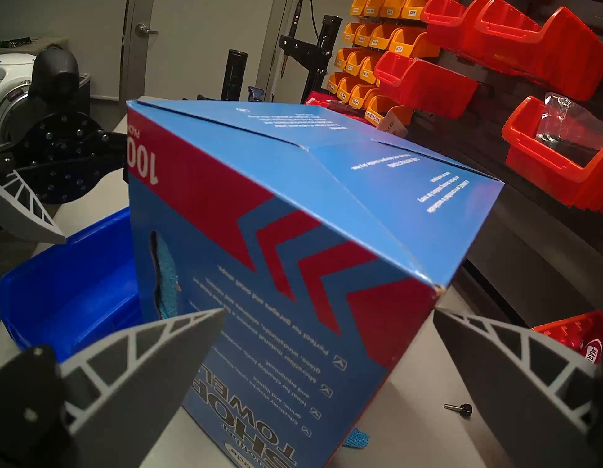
Of point column 517, row 300 and point column 69, row 2, the lower depth value goes to point column 517, row 300.
Point column 253, row 256 sits 5 in from the camera.
Point column 589, row 255 is at a depth of 12 in.
